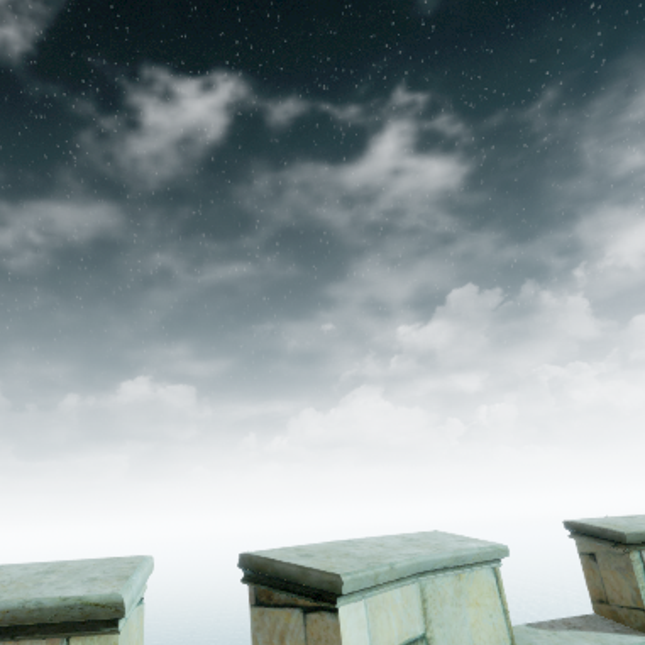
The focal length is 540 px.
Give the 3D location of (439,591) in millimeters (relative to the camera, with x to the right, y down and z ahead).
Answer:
(722, 1802, 3793)

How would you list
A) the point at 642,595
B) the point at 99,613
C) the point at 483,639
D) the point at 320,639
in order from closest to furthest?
the point at 99,613, the point at 320,639, the point at 483,639, the point at 642,595

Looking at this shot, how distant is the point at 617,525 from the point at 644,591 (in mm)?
547

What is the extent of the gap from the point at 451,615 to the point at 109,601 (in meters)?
2.53

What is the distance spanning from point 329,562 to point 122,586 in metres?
1.24

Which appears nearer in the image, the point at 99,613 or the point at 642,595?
the point at 99,613

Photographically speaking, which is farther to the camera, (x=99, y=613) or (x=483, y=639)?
(x=483, y=639)

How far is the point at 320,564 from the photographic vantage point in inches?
118

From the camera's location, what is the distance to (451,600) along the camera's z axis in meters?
3.86

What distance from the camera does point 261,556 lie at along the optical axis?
9.98 ft

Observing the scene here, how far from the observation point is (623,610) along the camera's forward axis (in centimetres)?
518

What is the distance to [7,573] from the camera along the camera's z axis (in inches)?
96.5

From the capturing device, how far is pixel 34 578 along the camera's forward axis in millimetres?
2360

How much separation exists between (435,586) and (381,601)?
0.74 m

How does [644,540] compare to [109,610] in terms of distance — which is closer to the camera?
[109,610]

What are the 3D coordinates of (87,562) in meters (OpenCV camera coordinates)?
(-1.21, 1.23, 2.60)

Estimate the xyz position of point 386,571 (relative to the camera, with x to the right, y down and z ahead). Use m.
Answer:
(0.32, 1.42, 3.18)

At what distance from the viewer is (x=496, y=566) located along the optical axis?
14.3ft

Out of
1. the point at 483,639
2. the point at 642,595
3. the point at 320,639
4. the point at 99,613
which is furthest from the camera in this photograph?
the point at 642,595

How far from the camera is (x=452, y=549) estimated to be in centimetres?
404

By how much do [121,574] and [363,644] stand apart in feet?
4.35

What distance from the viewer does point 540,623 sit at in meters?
5.11

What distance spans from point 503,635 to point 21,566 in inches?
132
